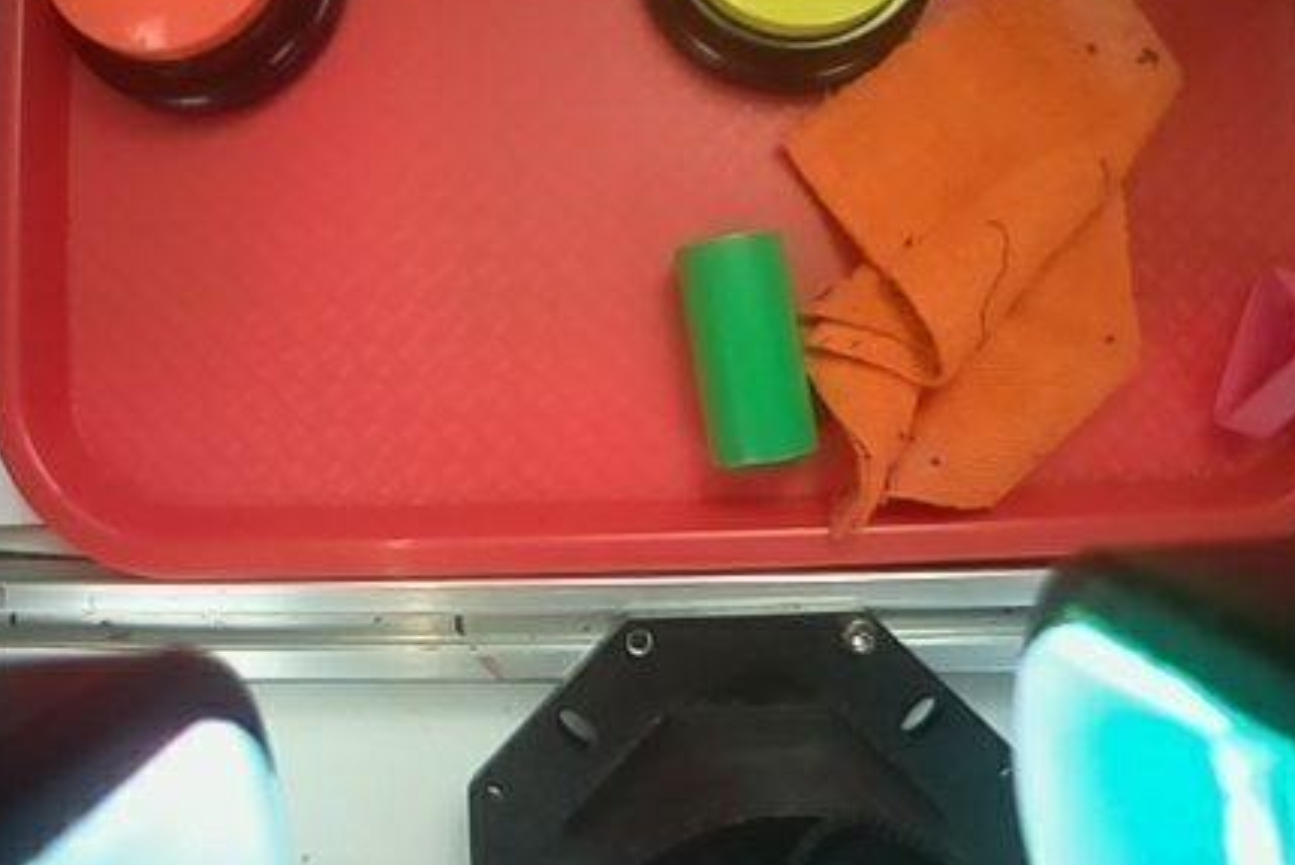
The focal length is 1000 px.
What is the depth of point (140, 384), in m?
0.277
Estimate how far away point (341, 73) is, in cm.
28.2
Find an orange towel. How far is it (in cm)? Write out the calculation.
Location: (971, 161)
Endpoints: (972, 1), (1017, 481)
Size in the image = sqrt((1017 - 972)**2 + (481 - 1)**2) = 482 px
Real size ~ 12.6 cm
Depth = focal length * real size / size in the image = 1000 * 12.6 / 482 = 26.1 cm
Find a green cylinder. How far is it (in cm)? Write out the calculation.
Location: (739, 296)
Endpoints: (727, 237), (767, 463)
Size in the image = sqrt((767 - 727)**2 + (463 - 237)**2) = 230 px
Real size ~ 5.8 cm
Depth = focal length * real size / size in the image = 1000 * 5.8 / 230 = 25.2 cm
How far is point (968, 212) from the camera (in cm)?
25.2
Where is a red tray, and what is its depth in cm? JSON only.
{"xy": [350, 327], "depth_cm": 27.9}
